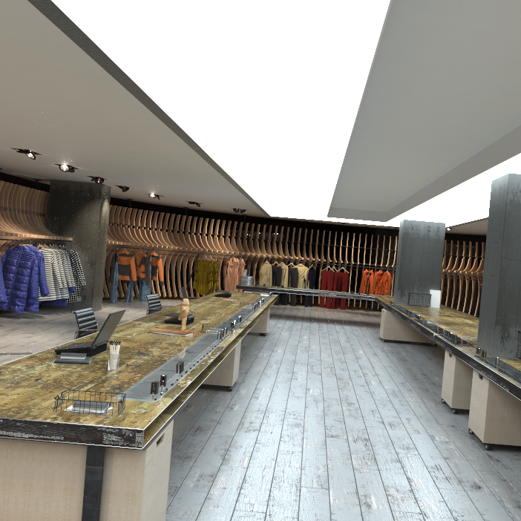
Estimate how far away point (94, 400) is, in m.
3.06
